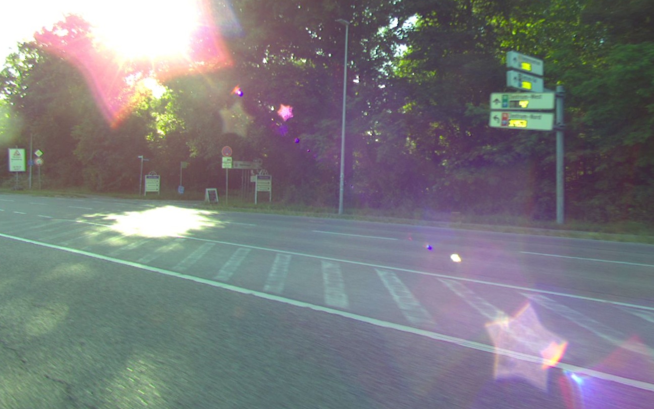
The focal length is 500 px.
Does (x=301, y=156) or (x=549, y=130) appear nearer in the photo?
(x=549, y=130)

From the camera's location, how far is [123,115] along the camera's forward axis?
44329 mm

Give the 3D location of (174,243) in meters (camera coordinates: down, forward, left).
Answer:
(0.86, 11.63, 3.50)

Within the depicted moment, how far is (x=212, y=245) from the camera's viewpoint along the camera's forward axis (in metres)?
11.4

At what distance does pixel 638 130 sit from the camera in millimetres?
15378

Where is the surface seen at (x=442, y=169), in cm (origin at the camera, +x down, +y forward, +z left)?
(-169, 2452, -568)

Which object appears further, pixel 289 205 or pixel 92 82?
pixel 92 82

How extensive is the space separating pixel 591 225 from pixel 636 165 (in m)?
2.35

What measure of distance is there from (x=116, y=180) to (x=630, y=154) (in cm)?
3923

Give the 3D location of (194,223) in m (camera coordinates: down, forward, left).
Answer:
(0.63, 17.64, 4.62)

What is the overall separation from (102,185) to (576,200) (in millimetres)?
37449

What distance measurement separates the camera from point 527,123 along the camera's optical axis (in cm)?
1486

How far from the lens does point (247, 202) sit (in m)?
31.5

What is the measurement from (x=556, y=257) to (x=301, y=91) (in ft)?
61.1

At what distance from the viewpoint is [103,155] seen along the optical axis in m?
43.6

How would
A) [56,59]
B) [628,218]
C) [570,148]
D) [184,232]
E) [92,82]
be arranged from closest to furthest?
[184,232] < [628,218] < [570,148] < [92,82] < [56,59]

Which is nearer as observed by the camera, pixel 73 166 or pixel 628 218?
pixel 628 218

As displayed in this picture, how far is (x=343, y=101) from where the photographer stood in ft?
86.0

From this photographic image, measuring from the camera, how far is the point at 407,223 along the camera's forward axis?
1688cm

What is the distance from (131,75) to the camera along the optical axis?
36.8 meters

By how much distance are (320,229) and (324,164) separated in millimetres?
12401

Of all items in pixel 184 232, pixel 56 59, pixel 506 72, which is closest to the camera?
pixel 184 232

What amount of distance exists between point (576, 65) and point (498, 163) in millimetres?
4200
